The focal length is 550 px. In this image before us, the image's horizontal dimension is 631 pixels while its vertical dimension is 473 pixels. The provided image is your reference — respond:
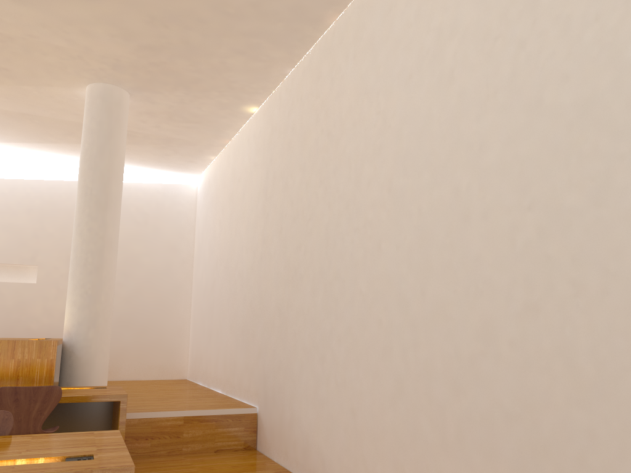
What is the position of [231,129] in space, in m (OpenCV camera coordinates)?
(-1.03, -1.31, 6.68)

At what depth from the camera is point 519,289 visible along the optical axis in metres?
2.20

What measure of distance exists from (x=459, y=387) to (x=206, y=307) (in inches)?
220

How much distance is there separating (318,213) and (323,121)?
726mm

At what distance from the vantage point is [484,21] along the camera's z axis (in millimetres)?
2540

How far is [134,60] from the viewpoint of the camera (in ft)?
16.6

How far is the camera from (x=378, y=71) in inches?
137

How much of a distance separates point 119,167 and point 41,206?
129 inches

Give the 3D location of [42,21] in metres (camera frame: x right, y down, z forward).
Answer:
(-2.25, -1.77, 4.50)

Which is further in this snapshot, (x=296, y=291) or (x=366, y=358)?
(x=296, y=291)

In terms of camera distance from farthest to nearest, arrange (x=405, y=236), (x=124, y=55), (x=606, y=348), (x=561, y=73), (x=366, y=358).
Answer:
(x=124, y=55), (x=366, y=358), (x=405, y=236), (x=561, y=73), (x=606, y=348)

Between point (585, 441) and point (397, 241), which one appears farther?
point (397, 241)

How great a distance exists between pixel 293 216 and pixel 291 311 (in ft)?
2.65

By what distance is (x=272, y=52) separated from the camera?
474 cm

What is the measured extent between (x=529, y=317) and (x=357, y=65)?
89.5 inches

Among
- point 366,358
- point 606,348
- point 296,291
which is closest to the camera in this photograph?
point 606,348

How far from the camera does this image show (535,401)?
2.07m

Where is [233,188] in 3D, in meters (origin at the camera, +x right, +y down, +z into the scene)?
(-1.01, -0.60, 6.74)

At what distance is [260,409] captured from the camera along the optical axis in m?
5.07

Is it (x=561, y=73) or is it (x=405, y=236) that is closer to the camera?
(x=561, y=73)

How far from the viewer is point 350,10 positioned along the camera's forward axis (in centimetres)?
395

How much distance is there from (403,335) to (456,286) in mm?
521

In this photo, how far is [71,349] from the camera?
5.04 meters
